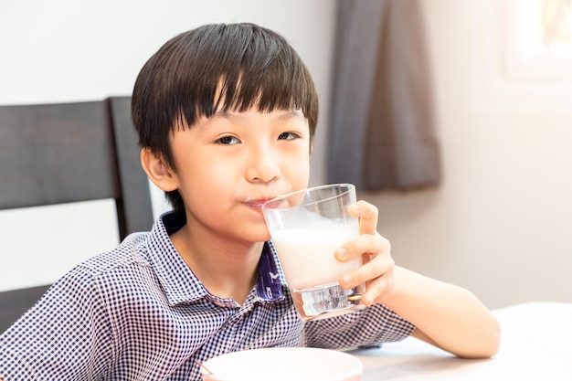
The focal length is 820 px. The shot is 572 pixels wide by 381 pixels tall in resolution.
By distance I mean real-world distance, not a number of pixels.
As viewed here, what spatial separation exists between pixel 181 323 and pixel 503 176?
137 centimetres

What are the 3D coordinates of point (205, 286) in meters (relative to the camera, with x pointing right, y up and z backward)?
(-0.11, -0.13, -1.11)

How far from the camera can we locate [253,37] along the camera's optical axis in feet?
3.54

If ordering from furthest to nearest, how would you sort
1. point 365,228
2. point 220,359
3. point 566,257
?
point 566,257, point 365,228, point 220,359

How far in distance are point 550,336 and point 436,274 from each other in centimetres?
134

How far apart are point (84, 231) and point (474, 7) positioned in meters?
1.21

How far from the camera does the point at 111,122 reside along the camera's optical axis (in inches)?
47.3

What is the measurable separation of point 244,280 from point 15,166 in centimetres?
35

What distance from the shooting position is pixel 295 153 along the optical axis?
1.03 m

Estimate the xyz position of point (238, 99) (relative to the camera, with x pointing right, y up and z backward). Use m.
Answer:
(-0.06, 0.11, -1.00)

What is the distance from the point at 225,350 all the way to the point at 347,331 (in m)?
0.22

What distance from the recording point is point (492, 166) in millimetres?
2182

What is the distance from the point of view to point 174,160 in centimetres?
107

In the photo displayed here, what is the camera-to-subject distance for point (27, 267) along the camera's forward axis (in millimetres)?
2088

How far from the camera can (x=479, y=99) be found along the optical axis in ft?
7.29

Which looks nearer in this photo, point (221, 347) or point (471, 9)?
point (221, 347)

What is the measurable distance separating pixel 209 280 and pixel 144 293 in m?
0.15

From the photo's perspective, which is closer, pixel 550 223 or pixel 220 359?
pixel 220 359

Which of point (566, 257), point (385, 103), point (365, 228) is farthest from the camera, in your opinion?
point (385, 103)

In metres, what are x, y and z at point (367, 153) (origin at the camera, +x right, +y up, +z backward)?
(0.24, 0.11, -2.42)

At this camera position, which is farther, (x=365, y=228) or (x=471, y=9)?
(x=471, y=9)

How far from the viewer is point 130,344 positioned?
3.24 ft

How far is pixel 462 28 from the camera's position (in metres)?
2.22
